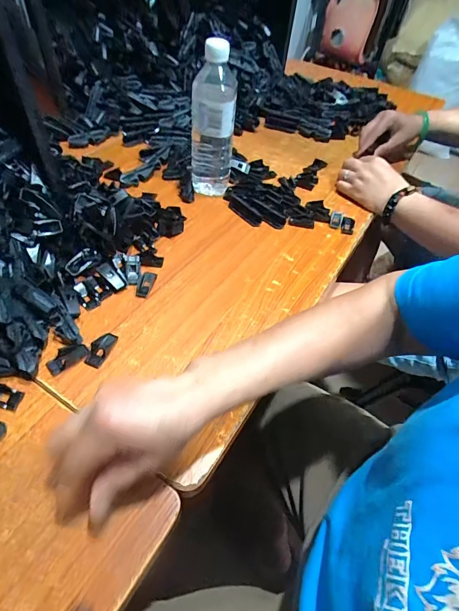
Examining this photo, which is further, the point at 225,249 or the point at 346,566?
the point at 225,249

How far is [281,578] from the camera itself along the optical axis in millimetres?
652

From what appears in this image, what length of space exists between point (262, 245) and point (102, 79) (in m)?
0.524

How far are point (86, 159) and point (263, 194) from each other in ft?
1.036

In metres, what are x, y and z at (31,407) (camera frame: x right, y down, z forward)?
(-0.194, 0.100, 0.342)

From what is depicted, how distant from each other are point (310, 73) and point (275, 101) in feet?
0.936

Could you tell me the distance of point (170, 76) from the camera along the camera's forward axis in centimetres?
81.0

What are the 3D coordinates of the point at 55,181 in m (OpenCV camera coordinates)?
(-0.251, -0.179, 0.504)

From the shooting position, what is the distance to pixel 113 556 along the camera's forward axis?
0.274 m

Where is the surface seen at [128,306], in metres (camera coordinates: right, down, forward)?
(-0.125, 0.001, 0.432)

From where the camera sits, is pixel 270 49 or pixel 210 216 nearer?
pixel 210 216

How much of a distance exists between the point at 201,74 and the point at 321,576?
59.3 centimetres

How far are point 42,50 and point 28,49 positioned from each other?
0.023 metres

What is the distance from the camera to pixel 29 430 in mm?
328

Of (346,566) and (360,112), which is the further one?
(360,112)

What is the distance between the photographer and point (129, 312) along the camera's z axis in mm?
426

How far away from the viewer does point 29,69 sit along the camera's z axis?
66.9 centimetres

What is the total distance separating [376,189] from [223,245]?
0.974 feet

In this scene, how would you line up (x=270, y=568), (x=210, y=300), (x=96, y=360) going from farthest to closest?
(x=270, y=568)
(x=210, y=300)
(x=96, y=360)

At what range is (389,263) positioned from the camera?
124.2 centimetres

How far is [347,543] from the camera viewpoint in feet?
0.904

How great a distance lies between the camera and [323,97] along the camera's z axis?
2.920 ft

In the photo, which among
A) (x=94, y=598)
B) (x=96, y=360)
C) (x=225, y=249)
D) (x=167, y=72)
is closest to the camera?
(x=94, y=598)
